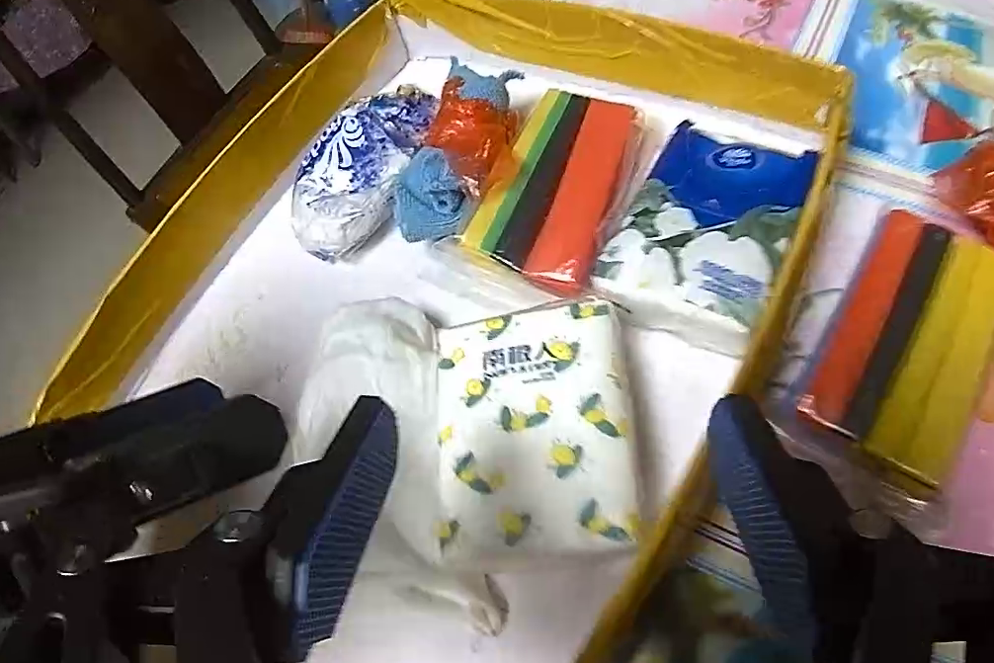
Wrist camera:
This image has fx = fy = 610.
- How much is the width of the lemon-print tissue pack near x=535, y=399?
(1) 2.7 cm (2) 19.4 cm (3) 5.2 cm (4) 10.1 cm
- (3) 5.2 cm
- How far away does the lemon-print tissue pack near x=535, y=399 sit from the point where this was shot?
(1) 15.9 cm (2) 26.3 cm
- (1) 15.9 cm
